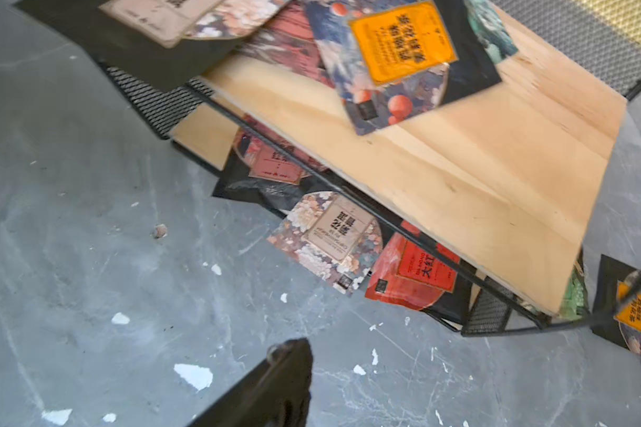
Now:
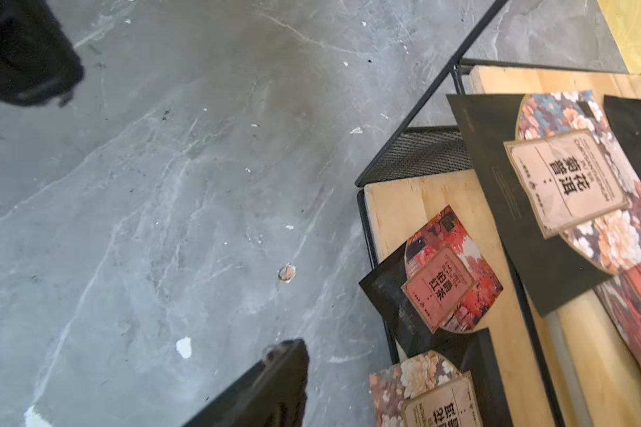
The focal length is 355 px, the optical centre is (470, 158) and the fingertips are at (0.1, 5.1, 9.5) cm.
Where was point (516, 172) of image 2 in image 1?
[122, 20]
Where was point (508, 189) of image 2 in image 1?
[118, 36]
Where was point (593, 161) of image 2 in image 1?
out of view
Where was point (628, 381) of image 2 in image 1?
[313, 93]
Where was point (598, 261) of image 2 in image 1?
[227, 35]
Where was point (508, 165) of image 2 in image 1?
[112, 20]
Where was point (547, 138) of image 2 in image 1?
out of view
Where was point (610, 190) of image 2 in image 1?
out of view
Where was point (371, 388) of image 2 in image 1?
[274, 244]
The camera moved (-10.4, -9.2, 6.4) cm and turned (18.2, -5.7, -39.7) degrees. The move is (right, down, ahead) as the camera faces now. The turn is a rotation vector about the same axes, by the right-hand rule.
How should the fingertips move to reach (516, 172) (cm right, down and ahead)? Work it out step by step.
In image 1: (122, 20)
Lens distortion: small
Corrected for the turn = (122, 20) rotated by (-18.2, 5.7, 39.7) degrees = (322, -3)
Shift in x = 322 − 516 = -194 px
Pixels from centre = 322 − 470 = -148 px
Depth = (focal length × move right − pixels from centre × move ahead) ÷ shift = (355 × (-10.4) − (-148) × 6.4) ÷ (-194) = (-3692 − (-947.2)) ÷ (-194) = -2744.8 ÷ (-194) = 14.1 cm
Right of the camera = (x − centre x) × depth ÷ focal length = (516 − 470) × 14.1 ÷ 355 = 1.8 cm
Down from the camera = (y − centre y) × depth ÷ focal length = (172 − 158) × 14.1 ÷ 355 = 0.6 cm
From the fingertips = (right, down, depth) − fingertips = (1.8, 0.6, 14.1) − (0.1, 5.1, 9.5) = (1.7, -4.5, 4.6) cm
Between the fingers? no
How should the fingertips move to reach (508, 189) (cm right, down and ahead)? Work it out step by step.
In image 1: (118, 36)
Lens distortion: small
Corrected for the turn = (118, 36) rotated by (-18.2, 5.7, 39.7) degrees = (310, 3)
Shift in x = 310 − 508 = -198 px
Pixels from centre = 310 − 470 = -160 px
Depth = (focal length × move right − pixels from centre × move ahead) ÷ shift = (355 × (-10.4) − (-160) × 6.4) ÷ (-198) = (-3692 − (-1024)) ÷ (-198) = -2668 ÷ (-198) = 13.5 cm
Right of the camera = (x − centre x) × depth ÷ focal length = (508 − 470) × 13.5 ÷ 355 = 1.4 cm
Down from the camera = (y − centre y) × depth ÷ focal length = (189 − 158) × 13.5 ÷ 355 = 1.2 cm
From the fingertips = (right, down, depth) − fingertips = (1.4, 1.2, 13.5) − (0.1, 5.1, 9.5) = (1.3, -3.9, 4.0) cm
Between the fingers? no
